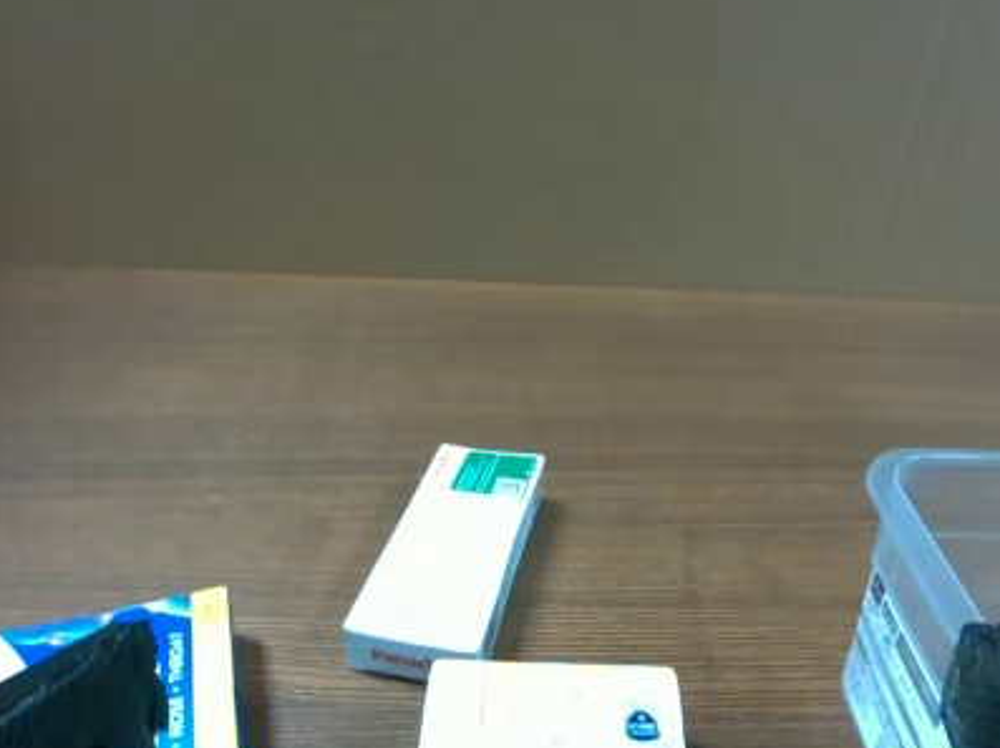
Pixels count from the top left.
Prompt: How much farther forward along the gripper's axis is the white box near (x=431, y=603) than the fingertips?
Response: That'd be 0.162m.

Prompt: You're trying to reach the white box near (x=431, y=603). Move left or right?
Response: Confirmed: left.

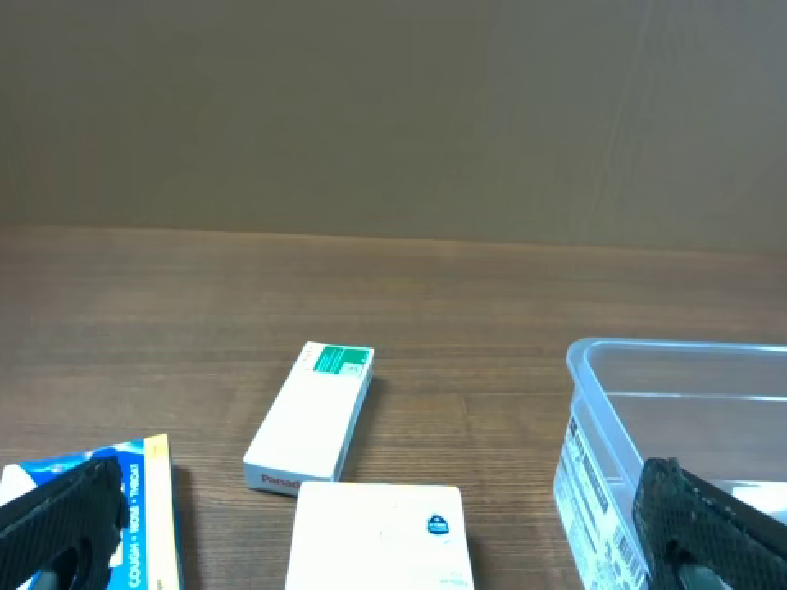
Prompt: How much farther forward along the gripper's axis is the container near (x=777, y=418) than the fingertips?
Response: That'd be 0.166m.

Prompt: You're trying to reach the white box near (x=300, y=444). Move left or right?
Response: Confirmed: left.

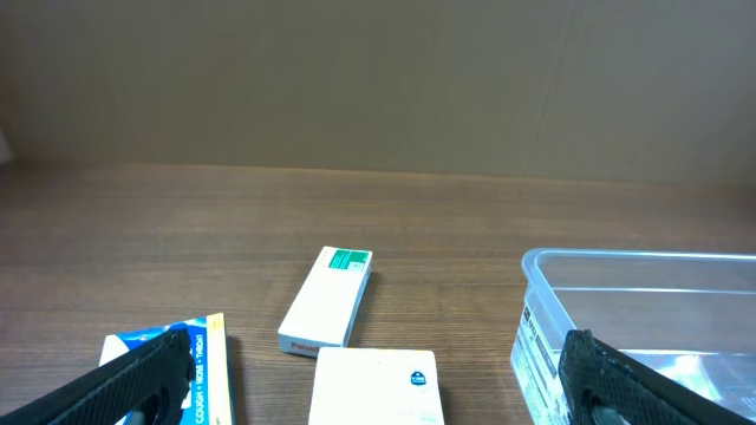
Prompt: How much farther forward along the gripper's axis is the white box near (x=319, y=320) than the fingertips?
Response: That'd be 0.162m.

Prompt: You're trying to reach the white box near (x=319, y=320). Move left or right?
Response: Confirmed: left.

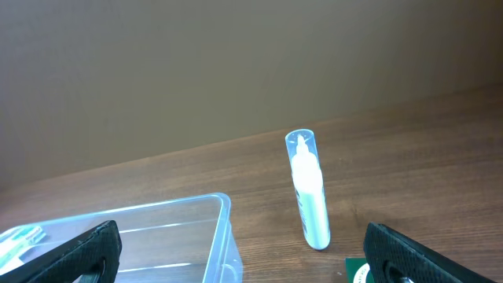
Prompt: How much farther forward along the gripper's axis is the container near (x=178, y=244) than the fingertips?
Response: That'd be 0.165m.

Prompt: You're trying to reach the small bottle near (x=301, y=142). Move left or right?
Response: Confirmed: right.

